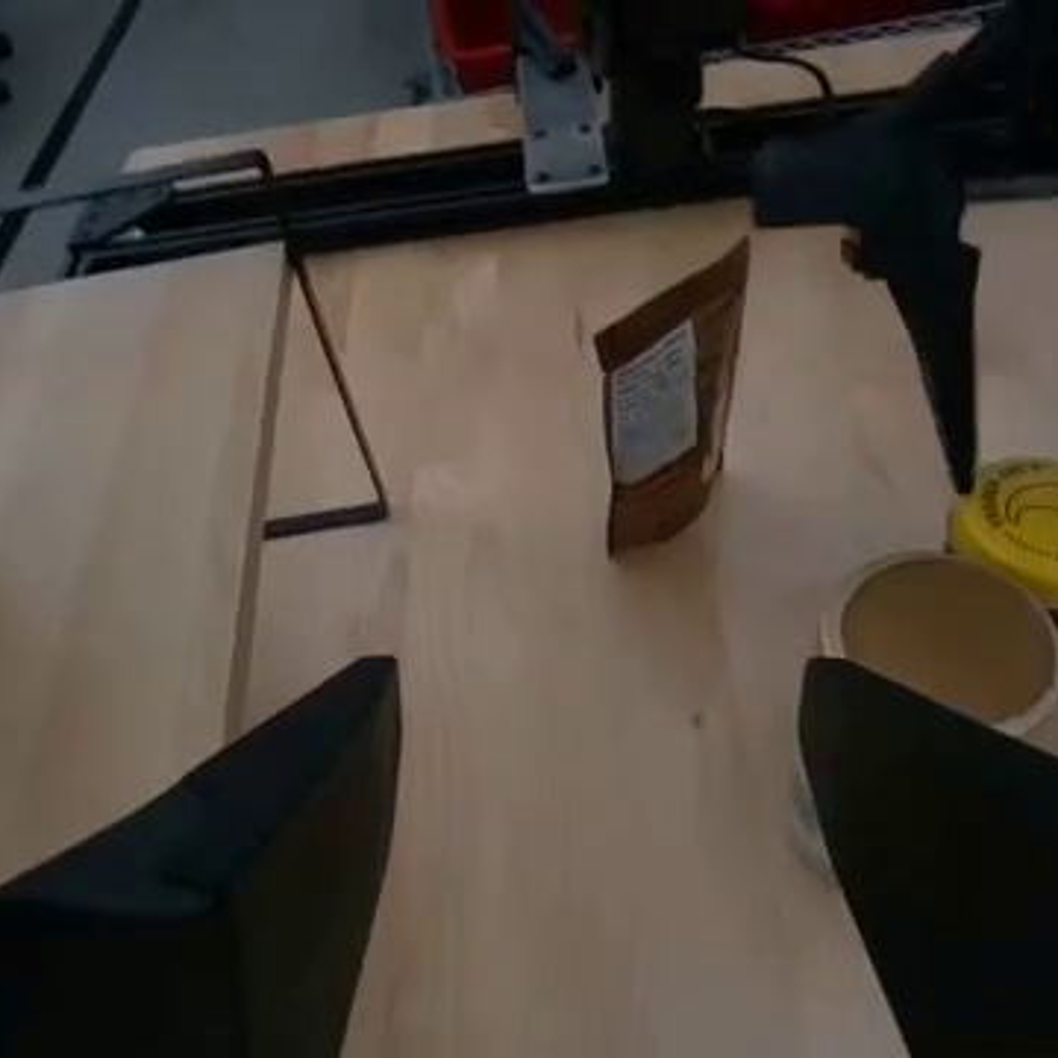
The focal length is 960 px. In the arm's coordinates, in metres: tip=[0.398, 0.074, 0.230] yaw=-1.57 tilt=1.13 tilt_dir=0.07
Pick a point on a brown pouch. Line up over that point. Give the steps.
Brown pouch: at (668, 395)
Going straight down, the gripper lands: below the image
Gap right in the image: about 0.028 m
Gap up in the image: about 0.226 m
Image right, in the arm's axes = (cos(yaw), sin(yaw)) = (cos(-1.57), sin(-1.57)) = (0.001, -1.000)
Image up, in the arm's axes = (-sin(yaw), cos(yaw)) = (1.000, 0.001)
Move = gap right * image right + gap up * image up = 0.028 * (0.001, -1.000) + 0.226 * (1.000, 0.001) = (0.226, -0.028) m
Target = tip + move = (0.398, 0.074) + (0.226, -0.028) = (0.624, 0.046) m
Length of the move = sqrt(0.226^2 + (-0.028)^2) = 0.228 m
Already lined up (within 0.02 m)? 0.228 >= 0.02, so no
